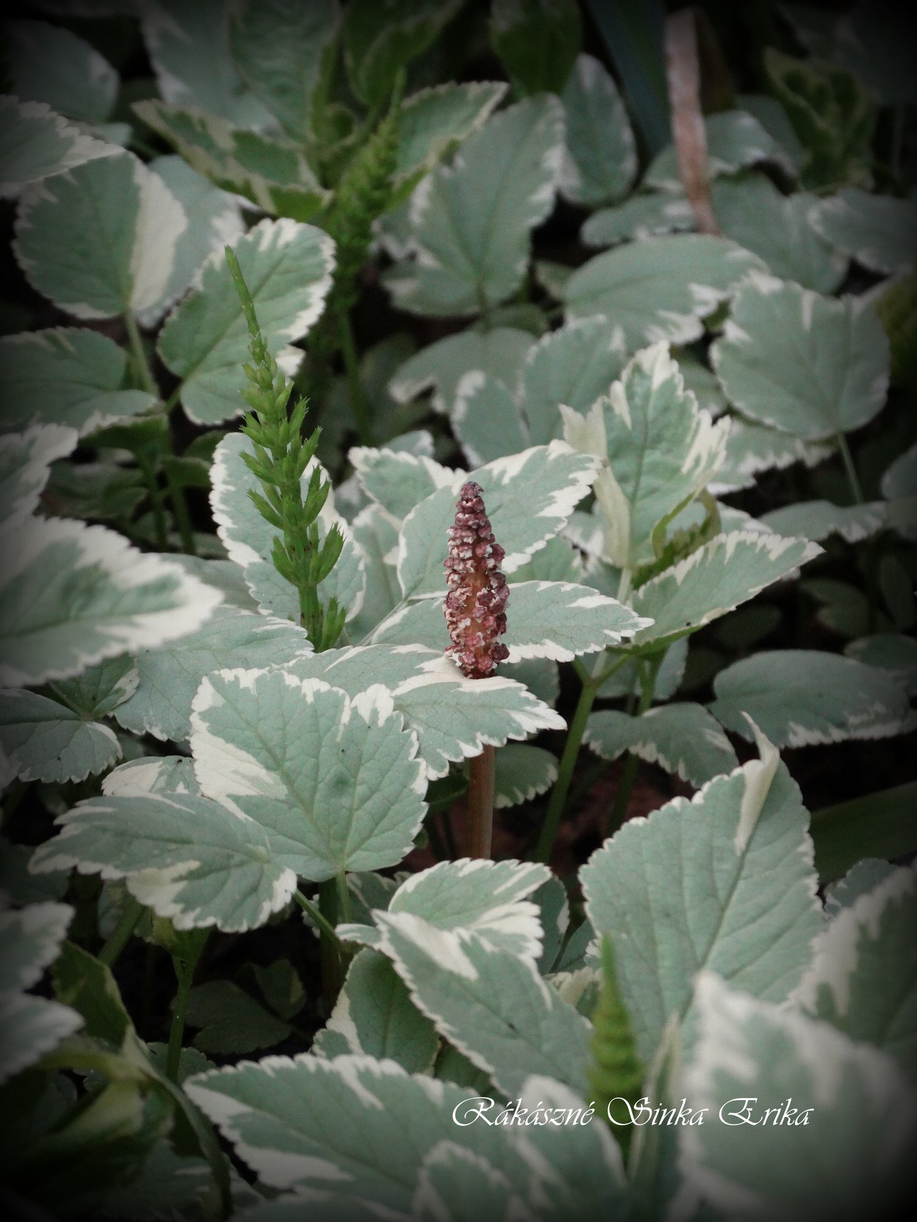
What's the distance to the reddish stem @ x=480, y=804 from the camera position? 0.285 meters
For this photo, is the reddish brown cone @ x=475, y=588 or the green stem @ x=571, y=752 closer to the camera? the reddish brown cone
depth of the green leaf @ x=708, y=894 0.251 meters
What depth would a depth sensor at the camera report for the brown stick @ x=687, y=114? 0.409 meters
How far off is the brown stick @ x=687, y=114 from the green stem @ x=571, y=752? 0.188 meters
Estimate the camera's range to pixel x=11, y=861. 0.285 meters
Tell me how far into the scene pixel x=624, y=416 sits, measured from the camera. 0.308 meters
